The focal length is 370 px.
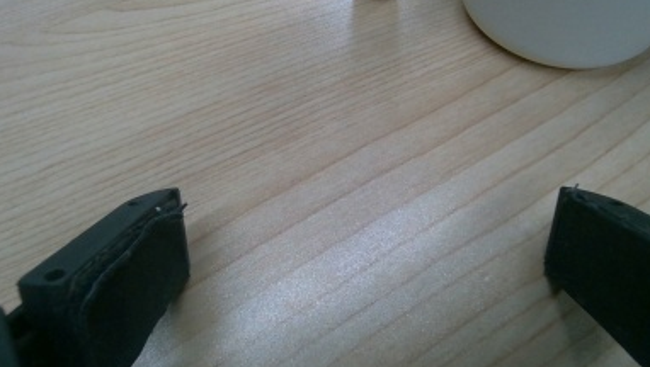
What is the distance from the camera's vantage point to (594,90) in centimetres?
13.3

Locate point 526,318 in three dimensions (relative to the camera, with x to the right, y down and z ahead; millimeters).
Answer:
(55, 37, 100)

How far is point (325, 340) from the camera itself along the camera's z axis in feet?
0.317

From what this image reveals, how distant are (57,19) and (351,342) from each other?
0.510 feet

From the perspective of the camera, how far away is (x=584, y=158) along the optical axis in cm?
12.2

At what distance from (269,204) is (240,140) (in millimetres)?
25

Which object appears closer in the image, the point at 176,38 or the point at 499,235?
the point at 499,235

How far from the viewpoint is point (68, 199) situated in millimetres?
109

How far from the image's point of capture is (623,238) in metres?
0.070

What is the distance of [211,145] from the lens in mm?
119

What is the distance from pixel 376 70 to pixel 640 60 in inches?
4.04

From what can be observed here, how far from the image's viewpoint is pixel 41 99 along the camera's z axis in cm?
12.3

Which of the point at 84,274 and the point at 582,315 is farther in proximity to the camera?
the point at 582,315

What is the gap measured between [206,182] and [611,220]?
0.102 m

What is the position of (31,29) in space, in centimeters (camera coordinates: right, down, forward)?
(-10.9, -5.7, 13.6)

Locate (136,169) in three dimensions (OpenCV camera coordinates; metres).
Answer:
(-0.058, -0.004, 0.114)

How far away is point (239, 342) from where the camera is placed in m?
0.096

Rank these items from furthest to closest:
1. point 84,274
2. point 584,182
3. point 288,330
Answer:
point 584,182, point 288,330, point 84,274

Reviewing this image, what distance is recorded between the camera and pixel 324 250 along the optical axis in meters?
0.106

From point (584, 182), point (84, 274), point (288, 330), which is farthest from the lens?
point (584, 182)

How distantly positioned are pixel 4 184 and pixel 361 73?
0.389 ft

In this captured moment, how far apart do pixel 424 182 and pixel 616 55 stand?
0.088 meters

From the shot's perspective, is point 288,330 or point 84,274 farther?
point 288,330
